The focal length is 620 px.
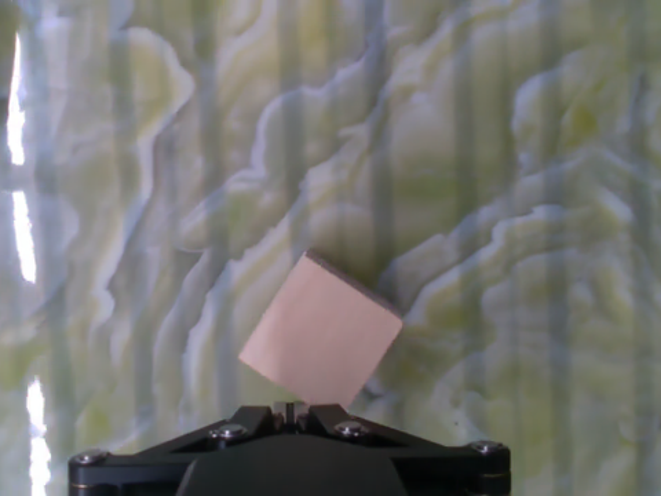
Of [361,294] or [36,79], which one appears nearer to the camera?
[361,294]

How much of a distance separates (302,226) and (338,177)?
0.03 metres

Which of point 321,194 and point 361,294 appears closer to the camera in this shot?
point 361,294

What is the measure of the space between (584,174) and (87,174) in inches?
9.20

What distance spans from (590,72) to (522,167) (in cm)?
5.3

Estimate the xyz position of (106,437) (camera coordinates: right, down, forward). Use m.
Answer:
(-0.109, 0.092, 0.301)

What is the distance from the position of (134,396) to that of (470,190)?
0.19 m

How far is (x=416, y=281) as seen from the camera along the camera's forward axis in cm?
29.9

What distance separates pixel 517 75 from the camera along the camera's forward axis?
0.960 ft

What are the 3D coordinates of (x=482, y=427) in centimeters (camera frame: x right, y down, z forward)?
(7.3, 8.6, 30.5)

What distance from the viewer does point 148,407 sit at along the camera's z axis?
30.0cm

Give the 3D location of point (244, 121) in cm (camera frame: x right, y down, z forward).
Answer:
(-4.1, -5.9, 29.1)

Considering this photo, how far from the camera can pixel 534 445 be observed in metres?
0.31

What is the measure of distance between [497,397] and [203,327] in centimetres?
14.6

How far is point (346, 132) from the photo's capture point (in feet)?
0.96

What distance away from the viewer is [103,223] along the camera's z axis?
293 millimetres

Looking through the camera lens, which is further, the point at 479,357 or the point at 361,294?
the point at 479,357

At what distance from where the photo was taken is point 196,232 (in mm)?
294

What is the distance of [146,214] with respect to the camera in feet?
0.96

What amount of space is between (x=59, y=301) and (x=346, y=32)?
0.612ft

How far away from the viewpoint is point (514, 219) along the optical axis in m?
0.30
